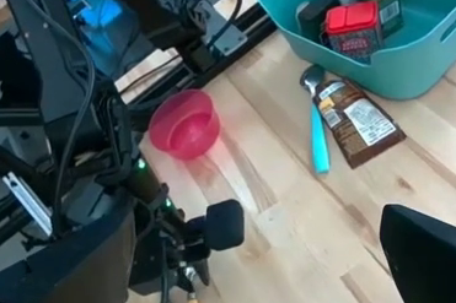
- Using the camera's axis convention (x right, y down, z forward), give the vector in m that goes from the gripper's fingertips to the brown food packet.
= (0.169, -0.056, 0.413)
